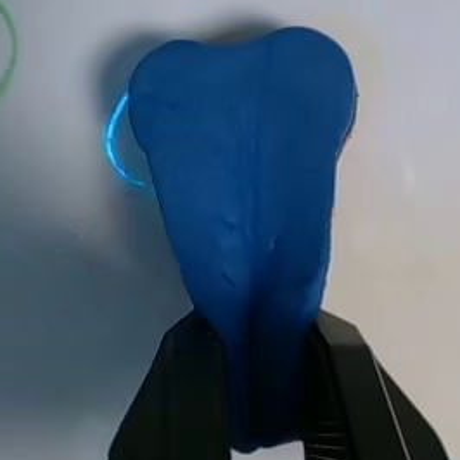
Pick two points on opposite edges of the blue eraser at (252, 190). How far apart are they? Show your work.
Real span ≈ 7.1 cm
Endpoints: (235, 45), (283, 441)
Apparent span = √((283 − 235)² + (441 − 45)²) = 399 px
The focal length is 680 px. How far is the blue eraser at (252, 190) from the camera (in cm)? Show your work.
Distance = focal length × real span / apparent span = 680 × 7.1 / 399 = 12.1 cm
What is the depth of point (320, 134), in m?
0.115
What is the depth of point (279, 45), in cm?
11.4
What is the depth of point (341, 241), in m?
0.160
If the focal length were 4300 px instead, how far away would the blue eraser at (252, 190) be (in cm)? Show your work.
Distance = focal length × real span / apparent span = 4300 × 7.1 / 399 = 76.5 cm
